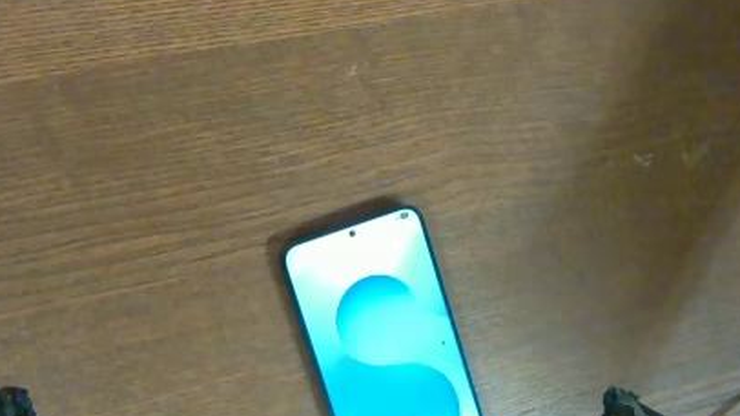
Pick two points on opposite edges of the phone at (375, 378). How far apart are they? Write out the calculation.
Real span ~ 7.2 cm
Edge pixels: (327, 394), (461, 351)
Apparent span = sqrt((461 - 327)**2 + (394 - 351)**2) = 141 px
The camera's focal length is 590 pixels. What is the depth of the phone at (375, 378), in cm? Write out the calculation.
Distance from the camera = focal length * real span / apparent span = 590 * 7.2 / 141 = 30.1 cm
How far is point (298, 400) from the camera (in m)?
0.295
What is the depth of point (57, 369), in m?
0.269
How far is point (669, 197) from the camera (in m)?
0.350
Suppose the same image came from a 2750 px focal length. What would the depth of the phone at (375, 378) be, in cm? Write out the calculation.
Distance from the camera = focal length * real span / apparent span = 2750 * 7.2 / 141 = 140.4 cm
